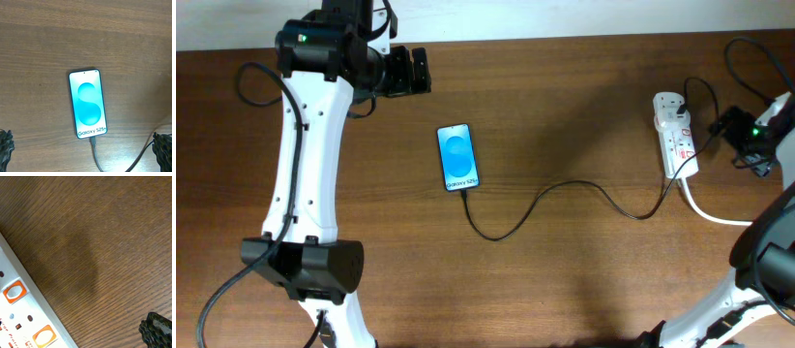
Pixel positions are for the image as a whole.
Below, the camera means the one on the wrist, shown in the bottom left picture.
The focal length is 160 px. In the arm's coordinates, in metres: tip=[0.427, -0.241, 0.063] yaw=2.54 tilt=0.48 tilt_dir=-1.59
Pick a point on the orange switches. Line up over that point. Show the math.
Orange switches: pixel (14, 292)
Where the gripper would land: (90, 293)
Error right in the image ≈ -0.075 m
Error up in the image ≈ 0.001 m
Image right, in the arm's axes = (cos(yaw), sin(yaw)) = (cos(2.54), sin(2.54)) = (-0.824, 0.566)
Image up, in the arm's axes = (-sin(yaw), cos(yaw)) = (-0.566, -0.824)
Move = error right × image right + error up × image up = -0.075 × (-0.824, 0.566) + 0.001 × (-0.566, -0.824) = (0.061, -0.043) m
Target = tip + move = (0.427, -0.241) + (0.061, -0.043) = (0.488, -0.284) m
Distance to move = √(0.061² + (-0.043)²) = 0.075 m
Already lined up (within 0.02 m)? 0.075 ≥ 0.02, so no
